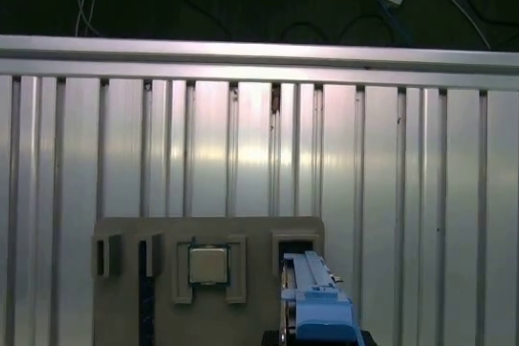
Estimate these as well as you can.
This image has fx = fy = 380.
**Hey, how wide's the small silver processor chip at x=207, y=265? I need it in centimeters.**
3.3 centimetres

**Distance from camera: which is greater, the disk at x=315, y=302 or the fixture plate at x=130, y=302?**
the fixture plate

